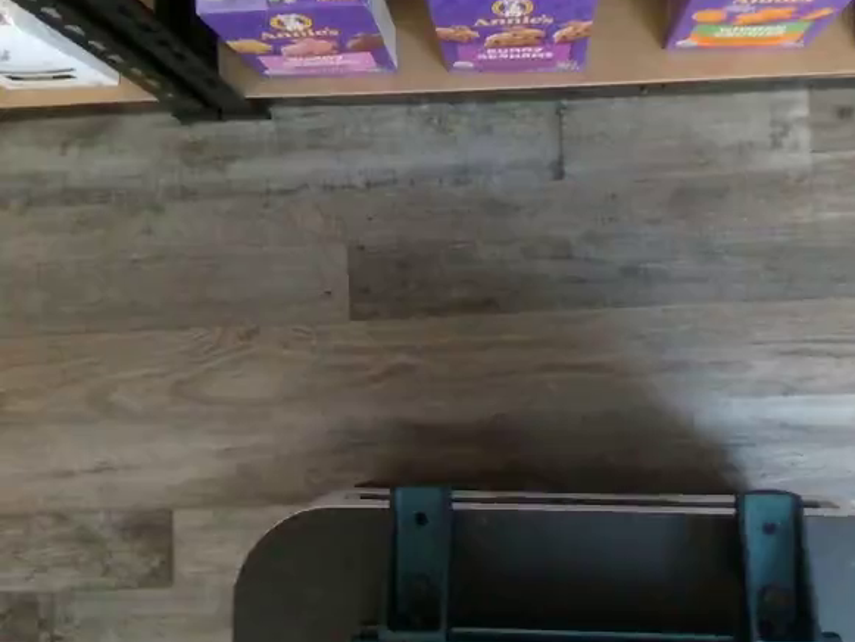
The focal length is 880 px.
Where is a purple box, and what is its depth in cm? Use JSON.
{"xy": [511, 8], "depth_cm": 73.2}
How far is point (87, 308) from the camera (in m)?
0.984
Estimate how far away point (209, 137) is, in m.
0.989
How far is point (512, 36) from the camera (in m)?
0.793
